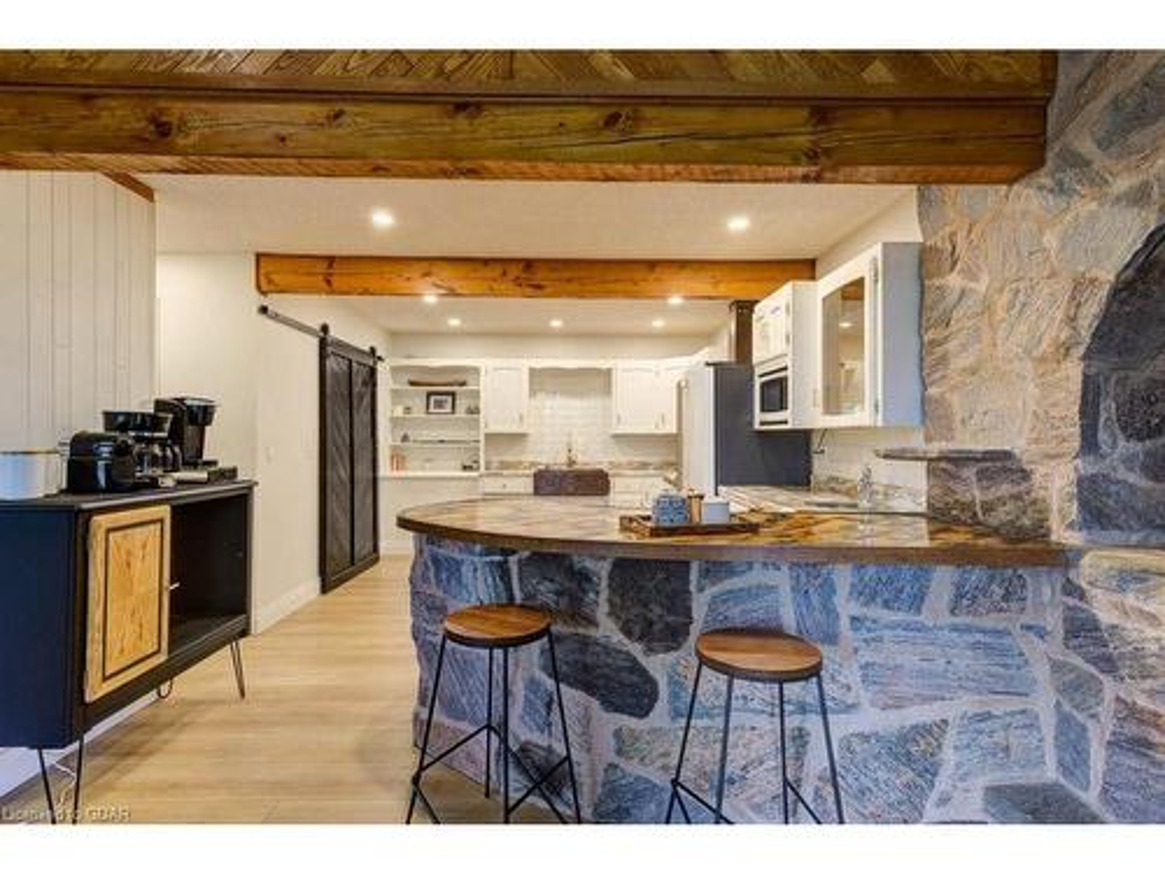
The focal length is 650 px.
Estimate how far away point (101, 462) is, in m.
2.48
